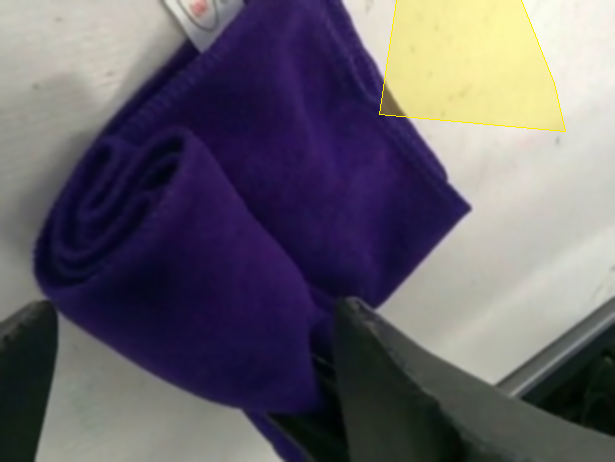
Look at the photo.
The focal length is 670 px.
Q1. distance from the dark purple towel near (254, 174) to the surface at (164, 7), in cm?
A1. 6.3

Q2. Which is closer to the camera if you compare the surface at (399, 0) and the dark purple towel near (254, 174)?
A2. dark purple towel near (254, 174)

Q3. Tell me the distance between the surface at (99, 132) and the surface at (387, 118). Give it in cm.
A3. 11.2

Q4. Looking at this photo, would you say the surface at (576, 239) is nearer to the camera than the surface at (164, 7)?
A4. No

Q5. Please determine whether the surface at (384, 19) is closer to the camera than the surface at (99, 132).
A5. No

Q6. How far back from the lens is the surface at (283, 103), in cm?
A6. 22.4

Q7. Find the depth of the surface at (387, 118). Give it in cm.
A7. 25.9

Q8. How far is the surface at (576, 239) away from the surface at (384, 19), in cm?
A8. 25.7

